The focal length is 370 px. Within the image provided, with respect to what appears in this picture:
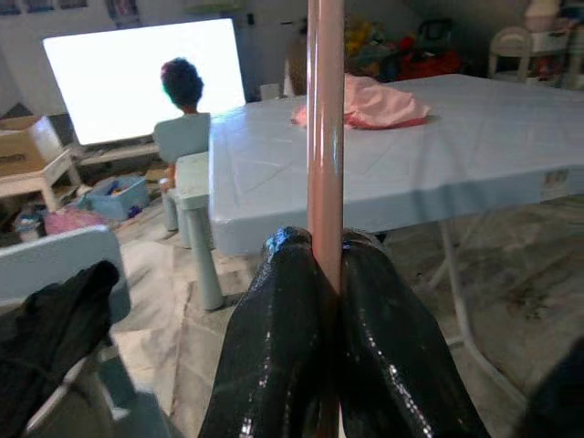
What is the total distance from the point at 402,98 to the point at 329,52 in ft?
2.01

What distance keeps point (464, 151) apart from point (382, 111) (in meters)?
0.19

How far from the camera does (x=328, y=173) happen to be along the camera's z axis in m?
0.08

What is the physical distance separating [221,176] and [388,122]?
0.980 feet

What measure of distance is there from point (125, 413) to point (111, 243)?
13.97 inches

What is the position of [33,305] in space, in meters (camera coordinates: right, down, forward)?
(-0.383, 0.126, 0.539)

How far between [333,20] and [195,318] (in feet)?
4.56

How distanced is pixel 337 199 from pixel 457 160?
42.9 centimetres

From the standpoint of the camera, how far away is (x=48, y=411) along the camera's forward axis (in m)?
0.40

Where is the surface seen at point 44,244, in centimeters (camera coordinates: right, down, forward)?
(-42.3, 4.2, 62.1)

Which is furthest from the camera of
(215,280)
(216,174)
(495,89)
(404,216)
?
(215,280)

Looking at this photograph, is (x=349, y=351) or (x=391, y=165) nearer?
(x=349, y=351)

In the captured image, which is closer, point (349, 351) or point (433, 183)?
point (349, 351)

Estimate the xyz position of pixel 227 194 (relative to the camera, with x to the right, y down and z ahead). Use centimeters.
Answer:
(-8.3, -3.1, 46.2)

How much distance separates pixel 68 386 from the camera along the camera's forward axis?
1.409 feet

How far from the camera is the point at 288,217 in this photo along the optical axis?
0.39 metres

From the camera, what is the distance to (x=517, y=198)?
40.9 centimetres

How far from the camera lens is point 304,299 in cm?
6.4

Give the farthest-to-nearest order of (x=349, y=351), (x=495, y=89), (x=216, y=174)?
(x=495, y=89) > (x=216, y=174) > (x=349, y=351)

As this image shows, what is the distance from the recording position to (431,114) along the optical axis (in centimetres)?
66.8

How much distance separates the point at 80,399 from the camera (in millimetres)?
464

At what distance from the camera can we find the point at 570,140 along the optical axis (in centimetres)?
47.5
